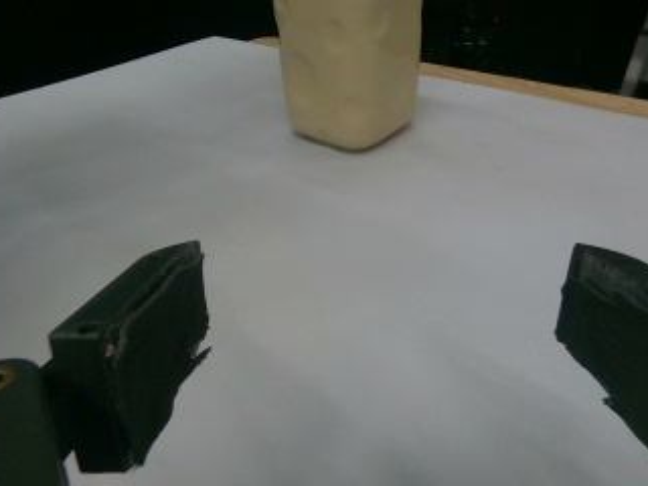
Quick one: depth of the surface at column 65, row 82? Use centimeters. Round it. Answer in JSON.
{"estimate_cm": 52}

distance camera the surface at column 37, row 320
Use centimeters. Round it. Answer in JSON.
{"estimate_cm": 22}

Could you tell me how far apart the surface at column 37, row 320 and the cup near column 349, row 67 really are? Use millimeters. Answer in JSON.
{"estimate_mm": 225}

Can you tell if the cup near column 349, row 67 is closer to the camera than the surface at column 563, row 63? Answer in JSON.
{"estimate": true}

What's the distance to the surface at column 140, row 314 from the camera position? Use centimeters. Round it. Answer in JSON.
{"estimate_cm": 7}

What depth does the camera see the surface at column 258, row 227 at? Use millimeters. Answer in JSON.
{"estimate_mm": 262}

